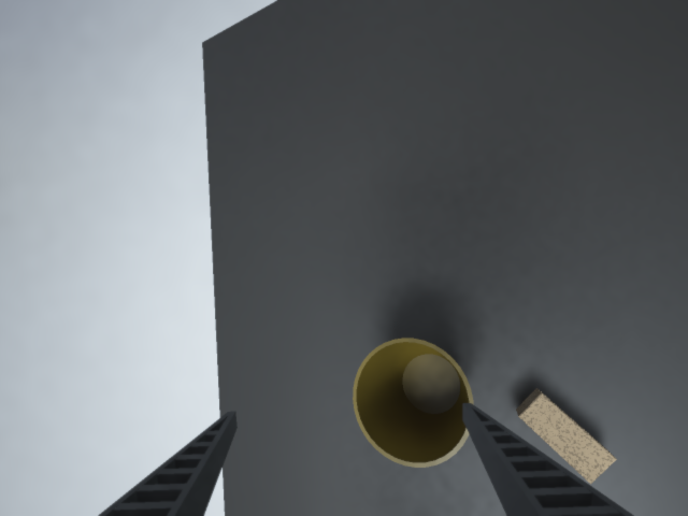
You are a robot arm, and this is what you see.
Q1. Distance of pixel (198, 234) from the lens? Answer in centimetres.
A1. 165.7 centimetres

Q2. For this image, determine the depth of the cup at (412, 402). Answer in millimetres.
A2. 360 millimetres

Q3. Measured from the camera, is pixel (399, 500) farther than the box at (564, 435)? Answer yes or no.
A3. Yes

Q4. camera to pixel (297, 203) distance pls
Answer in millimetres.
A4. 470 millimetres

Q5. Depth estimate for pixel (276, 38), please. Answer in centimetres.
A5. 54.8 centimetres

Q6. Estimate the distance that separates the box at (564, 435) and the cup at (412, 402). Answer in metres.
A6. 0.133 metres

